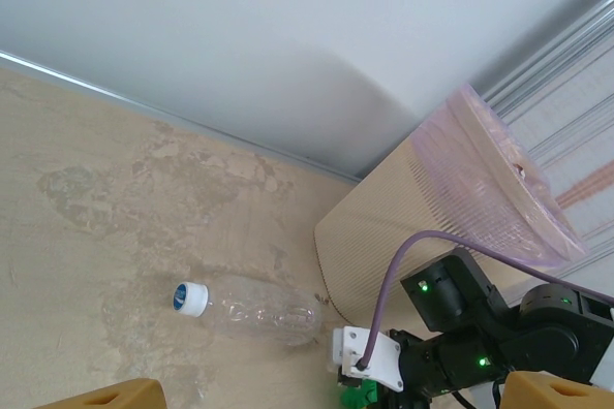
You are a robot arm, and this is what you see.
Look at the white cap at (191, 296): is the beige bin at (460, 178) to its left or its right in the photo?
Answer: right
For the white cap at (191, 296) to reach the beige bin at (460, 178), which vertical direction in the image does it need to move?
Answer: up
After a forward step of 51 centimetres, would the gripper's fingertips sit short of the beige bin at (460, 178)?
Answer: no
